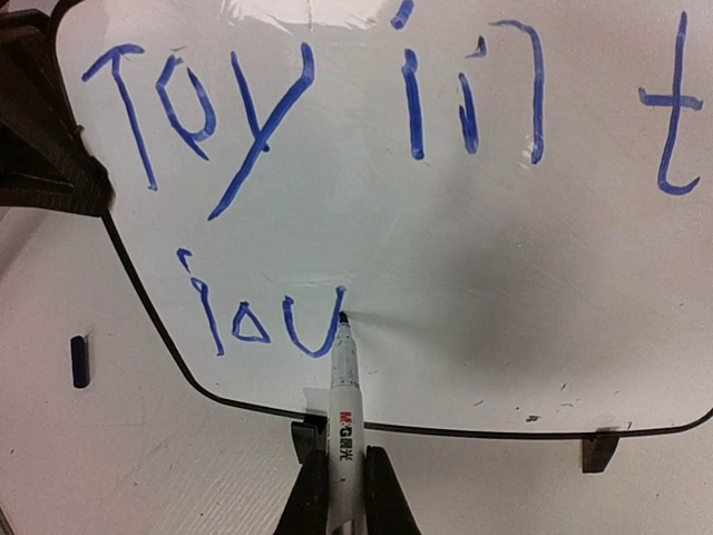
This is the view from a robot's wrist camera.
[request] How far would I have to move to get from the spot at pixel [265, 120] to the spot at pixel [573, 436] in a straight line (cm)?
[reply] approx. 21.1 centimetres
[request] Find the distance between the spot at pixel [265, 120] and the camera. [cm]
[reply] approx. 10.5 centimetres
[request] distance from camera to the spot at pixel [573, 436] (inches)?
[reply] approx. 6.8 inches
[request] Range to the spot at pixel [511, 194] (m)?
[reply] approx. 0.104 metres
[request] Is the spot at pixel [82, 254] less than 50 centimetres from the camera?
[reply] yes
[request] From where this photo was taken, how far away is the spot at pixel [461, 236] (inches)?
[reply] approx. 4.6 inches
